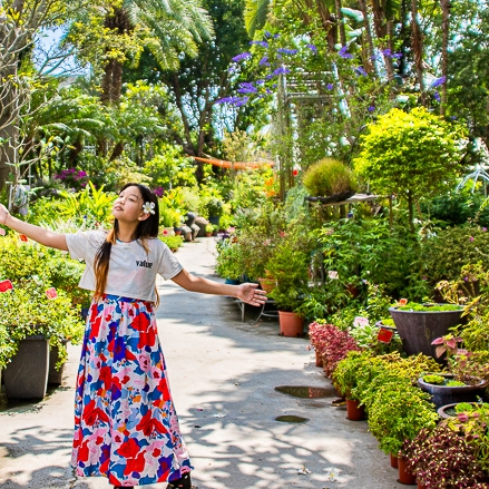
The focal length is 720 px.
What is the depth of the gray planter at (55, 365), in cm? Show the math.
Opposite edges: (55, 345), (52, 385)
Actual size ≈ 34.0 cm
Size in the image = √((55 - 52)² + (385 - 345)²) = 40 px
Depth = focal length · actual size / size in the image = 720 · 34.0 / 40 = 612.0 cm
